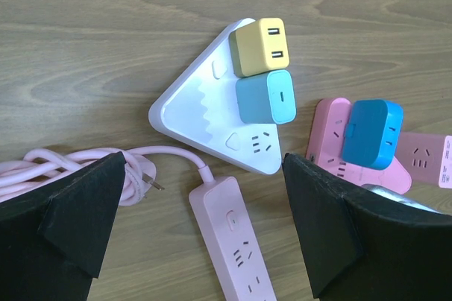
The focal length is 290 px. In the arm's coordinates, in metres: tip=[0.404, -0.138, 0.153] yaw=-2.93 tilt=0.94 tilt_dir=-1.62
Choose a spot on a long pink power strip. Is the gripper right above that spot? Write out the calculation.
Long pink power strip: pixel (217, 202)
Where the gripper would land: (164, 145)
Error right in the picture ~ 0.044 m
Error up in the picture ~ -0.051 m
Picture right, in the arm's axes = (cos(yaw), sin(yaw)) = (cos(-2.93), sin(-2.93)) = (-0.978, -0.210)
Picture up, in the arm's axes = (-sin(yaw), cos(yaw)) = (0.210, -0.978)
Move = error right * picture right + error up * picture up = 0.044 * (-0.978, -0.210) + (-0.051) * (0.210, -0.978) = (-0.054, 0.041) m
New position = tip + move = (0.404, -0.138) + (-0.054, 0.041) = (0.350, -0.097) m
Length of the move = sqrt((-0.054)**2 + 0.041**2) = 0.068 m
Lined up (within 0.02 m)? 0.068 >= 0.02, so no
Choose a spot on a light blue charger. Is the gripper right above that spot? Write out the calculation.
Light blue charger: pixel (265, 95)
Where the gripper would land: (164, 145)
Error right in the picture ~ 0.070 m
Error up in the picture ~ 0.040 m
Picture right, in the arm's axes = (cos(yaw), sin(yaw)) = (cos(-2.93), sin(-2.93)) = (-0.978, -0.210)
Picture up, in the arm's axes = (-sin(yaw), cos(yaw)) = (0.210, -0.978)
Move = error right * picture right + error up * picture up = 0.070 * (-0.978, -0.210) + 0.040 * (0.210, -0.978) = (-0.060, -0.054) m
New position = tip + move = (0.404, -0.138) + (-0.060, -0.054) = (0.344, -0.192) m
Length of the move = sqrt((-0.060)**2 + (-0.054)**2) = 0.081 m
Lined up (within 0.02 m)? 0.081 >= 0.02, so no
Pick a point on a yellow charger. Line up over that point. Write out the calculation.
Yellow charger: pixel (259, 47)
Where the gripper would land: (164, 145)
Error right in the picture ~ 0.063 m
Error up in the picture ~ 0.078 m
Picture right, in the arm's axes = (cos(yaw), sin(yaw)) = (cos(-2.93), sin(-2.93)) = (-0.978, -0.210)
Picture up, in the arm's axes = (-sin(yaw), cos(yaw)) = (0.210, -0.978)
Move = error right * picture right + error up * picture up = 0.063 * (-0.978, -0.210) + 0.078 * (0.210, -0.978) = (-0.045, -0.090) m
New position = tip + move = (0.404, -0.138) + (-0.045, -0.090) = (0.359, -0.228) m
Length of the move = sqrt((-0.045)**2 + (-0.090)**2) = 0.101 m
Lined up already (within 0.02 m)? 0.101 >= 0.02, so no
